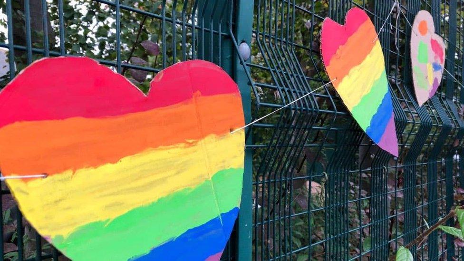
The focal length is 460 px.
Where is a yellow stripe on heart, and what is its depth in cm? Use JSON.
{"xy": [123, 184], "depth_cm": 64.5}
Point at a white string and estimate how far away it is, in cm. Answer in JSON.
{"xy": [282, 107], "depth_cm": 82.7}
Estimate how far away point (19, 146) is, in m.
0.57
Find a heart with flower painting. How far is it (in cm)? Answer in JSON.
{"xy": [426, 56], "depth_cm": 137.6}
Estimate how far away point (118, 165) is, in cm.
64.1
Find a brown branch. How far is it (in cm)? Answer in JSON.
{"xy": [134, 43], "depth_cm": 105.6}
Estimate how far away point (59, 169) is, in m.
0.59
